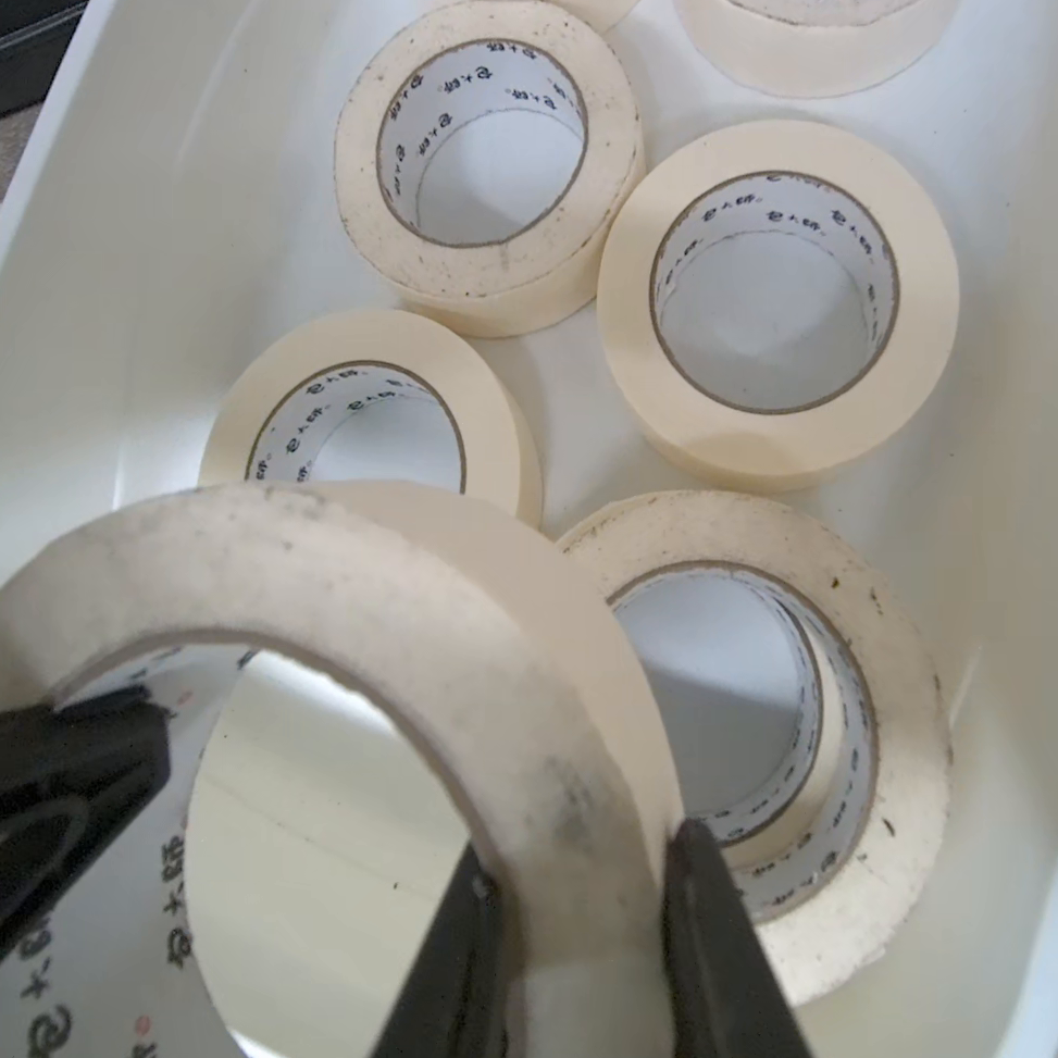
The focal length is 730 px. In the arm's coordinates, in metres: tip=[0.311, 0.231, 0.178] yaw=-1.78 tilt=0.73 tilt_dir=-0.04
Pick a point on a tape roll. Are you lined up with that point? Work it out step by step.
Tape roll: pixel (810, 7)
Spot straight below the gripper: (588, 870)
Error right in the image ≈ 0.061 m
Error up in the image ≈ 0.234 m
Image right, in the arm's axes = (cos(yaw), sin(yaw)) = (cos(-1.78), sin(-1.78)) = (-0.208, -0.978)
Image up, in the arm's axes = (-sin(yaw), cos(yaw)) = (0.978, -0.208)
Move = error right * image right + error up * image up = 0.061 * (-0.208, -0.978) + 0.234 * (0.978, -0.208) = (0.216, -0.108) m
Target = tip + move = (0.311, 0.231) + (0.216, -0.108) = (0.527, 0.123) m
Length of the move = sqrt(0.216^2 + (-0.108)^2) = 0.241 m
Lined up (within 0.02 m)? 0.241 >= 0.02, so no
